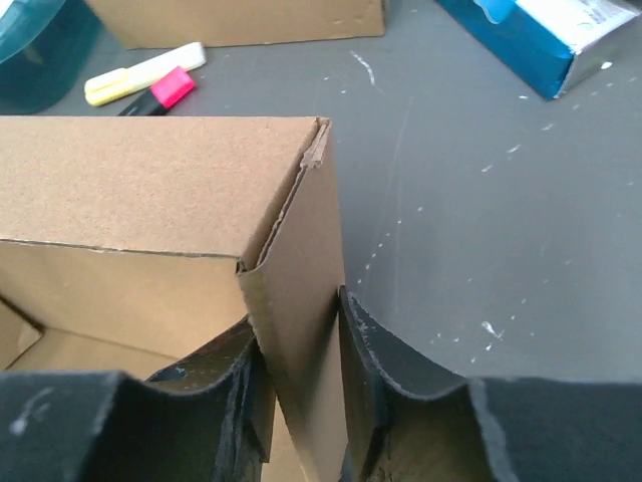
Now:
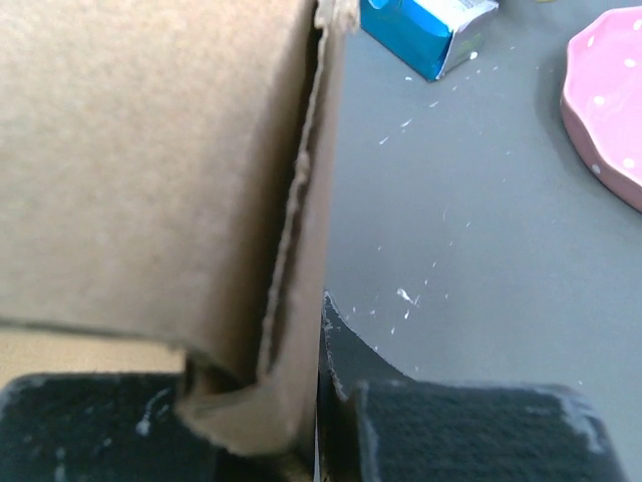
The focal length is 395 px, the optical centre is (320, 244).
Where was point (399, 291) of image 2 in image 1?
[484, 324]
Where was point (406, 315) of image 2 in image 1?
[488, 348]
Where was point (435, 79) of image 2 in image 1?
[553, 98]
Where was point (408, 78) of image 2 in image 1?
[523, 97]
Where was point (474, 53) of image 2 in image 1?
[607, 63]
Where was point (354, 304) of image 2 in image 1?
[439, 331]
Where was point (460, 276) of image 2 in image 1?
[550, 316]
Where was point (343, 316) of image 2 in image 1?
[428, 340]
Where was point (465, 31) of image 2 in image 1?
[592, 50]
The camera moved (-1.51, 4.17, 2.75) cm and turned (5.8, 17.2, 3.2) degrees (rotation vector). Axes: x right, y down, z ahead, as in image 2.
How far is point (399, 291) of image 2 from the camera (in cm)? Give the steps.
Match in image 1: (484, 324)
Lens distortion: small
With the camera's turn undone = (484, 324) rotated by (-5.8, -17.2, -3.2) degrees = (364, 353)
Parallax in y = 353 − 291 = 62 px
Pixels from centre = 353 − 244 = 109 px
Depth = (focal length × move down − pixels from centre × move ahead) / parallax = (395 × 4.17 − 109 × 2.75) / 62 = (1647.15 − 299.75) / 62 = 1347.4 / 62 = 21.7 cm
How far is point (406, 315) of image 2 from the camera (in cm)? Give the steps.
Match in image 1: (488, 348)
Lens distortion: small
With the camera's turn undone = (488, 348) rotated by (-5.8, -17.2, -3.2) degrees = (369, 376)
Parallax in y = 376 − 315 = 61 px
Pixels from centre = 376 − 244 = 132 px
Depth = (focal length × move down − pixels from centre × move ahead) / parallax = (395 × 4.17 − 132 × 2.75) / 61 = (1647.15 − 363) / 61 = 1284.15 / 61 = 21.1 cm
